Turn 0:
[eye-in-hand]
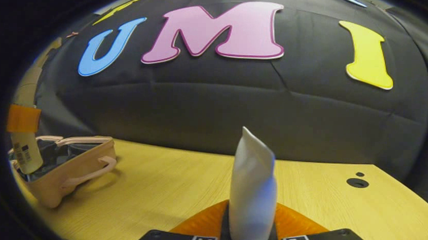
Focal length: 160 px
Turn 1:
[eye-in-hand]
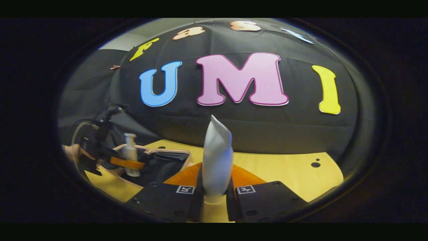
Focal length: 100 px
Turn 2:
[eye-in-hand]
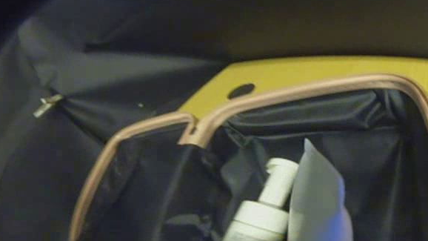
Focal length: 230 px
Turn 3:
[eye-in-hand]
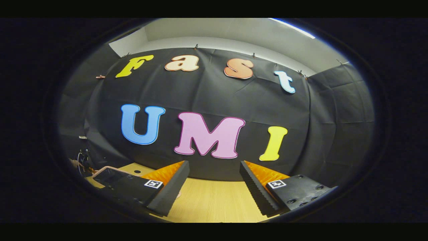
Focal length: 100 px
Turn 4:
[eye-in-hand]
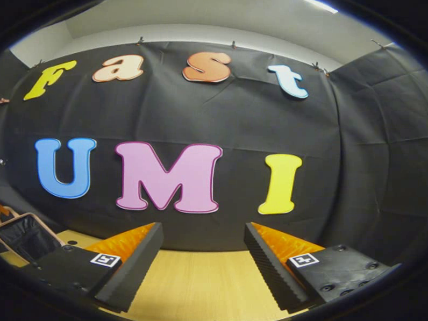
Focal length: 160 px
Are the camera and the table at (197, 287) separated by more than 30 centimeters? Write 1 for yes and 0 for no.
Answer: 1
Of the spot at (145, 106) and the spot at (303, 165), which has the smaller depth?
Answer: spot at (145, 106)
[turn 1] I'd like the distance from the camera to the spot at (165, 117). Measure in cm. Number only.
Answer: 55.9
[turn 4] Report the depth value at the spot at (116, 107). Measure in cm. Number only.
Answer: 48.3
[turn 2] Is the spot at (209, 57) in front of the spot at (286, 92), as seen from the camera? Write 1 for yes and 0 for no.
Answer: 0
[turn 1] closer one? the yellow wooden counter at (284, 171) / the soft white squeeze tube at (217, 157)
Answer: soft white squeeze tube
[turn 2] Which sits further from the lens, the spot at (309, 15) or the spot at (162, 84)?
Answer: spot at (162, 84)
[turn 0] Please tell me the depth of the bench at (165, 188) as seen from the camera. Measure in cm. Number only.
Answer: 25.2
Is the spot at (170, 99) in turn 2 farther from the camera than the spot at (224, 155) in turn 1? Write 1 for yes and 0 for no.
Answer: 1
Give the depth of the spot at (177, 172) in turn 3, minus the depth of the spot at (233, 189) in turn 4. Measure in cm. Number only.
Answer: -47.8
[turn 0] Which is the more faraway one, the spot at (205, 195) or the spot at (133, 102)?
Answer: spot at (133, 102)
